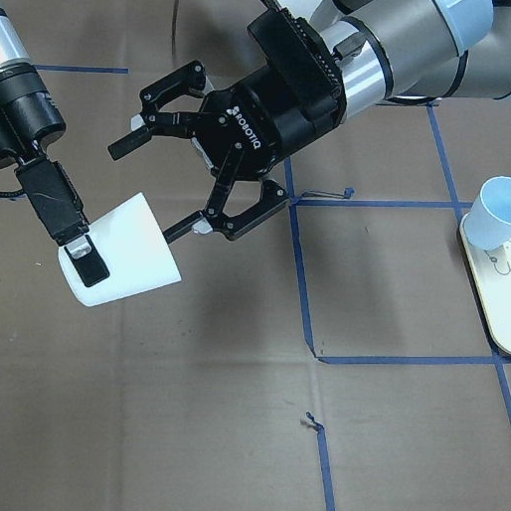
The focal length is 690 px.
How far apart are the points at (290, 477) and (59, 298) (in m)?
0.359
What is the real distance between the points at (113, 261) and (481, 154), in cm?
72.4
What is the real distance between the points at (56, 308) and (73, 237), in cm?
36.5
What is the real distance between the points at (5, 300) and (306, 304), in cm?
39.0
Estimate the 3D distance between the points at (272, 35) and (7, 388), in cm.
53.1
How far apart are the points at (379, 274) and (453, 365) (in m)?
0.149
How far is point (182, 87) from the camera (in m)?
0.576
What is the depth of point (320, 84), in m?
0.485
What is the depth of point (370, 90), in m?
0.556
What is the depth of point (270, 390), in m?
0.841
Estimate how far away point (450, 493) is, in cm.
79.5
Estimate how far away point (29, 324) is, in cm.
86.8
